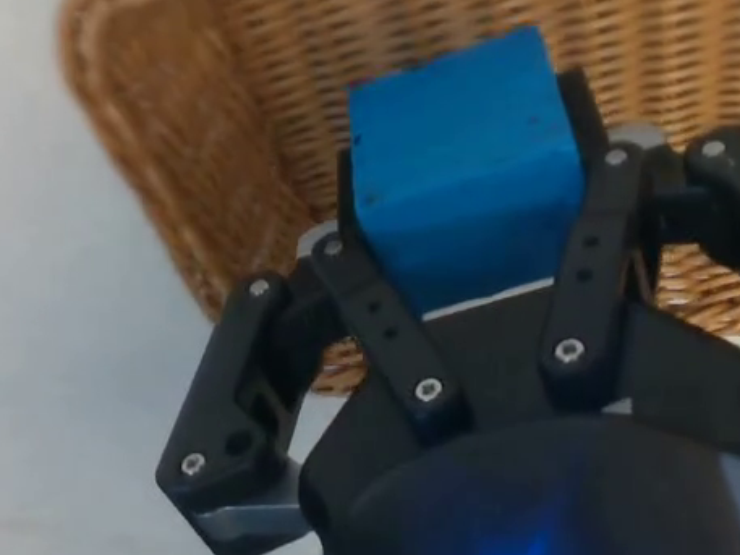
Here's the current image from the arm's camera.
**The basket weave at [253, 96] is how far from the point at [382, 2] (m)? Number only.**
0.055

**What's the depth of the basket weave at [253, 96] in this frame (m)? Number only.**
0.331

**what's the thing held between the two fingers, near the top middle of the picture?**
a blue block

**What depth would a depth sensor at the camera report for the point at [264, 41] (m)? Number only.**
0.317

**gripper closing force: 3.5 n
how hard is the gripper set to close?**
3.5 n

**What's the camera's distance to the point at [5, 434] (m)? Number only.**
0.497

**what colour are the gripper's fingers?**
the gripper's fingers are black.

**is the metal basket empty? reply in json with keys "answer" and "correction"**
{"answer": null, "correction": "the basket isn't metal, it's woven wicker, and only part of it is in view"}

